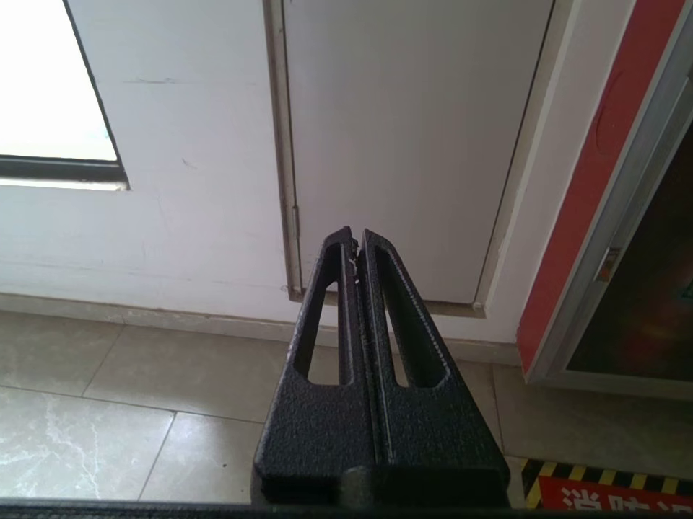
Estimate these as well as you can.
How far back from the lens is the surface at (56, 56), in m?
The camera is 1.051 metres from the surface at (56, 56).
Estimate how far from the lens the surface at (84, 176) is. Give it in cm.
That's 121.4 centimetres.
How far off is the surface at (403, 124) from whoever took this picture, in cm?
I'd say 105.3 centimetres.
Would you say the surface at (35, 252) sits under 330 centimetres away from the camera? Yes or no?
Yes.
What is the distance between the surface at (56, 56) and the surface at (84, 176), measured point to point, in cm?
Looks like 30.0 centimetres.
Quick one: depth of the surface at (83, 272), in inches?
It's about 55.3 inches away.
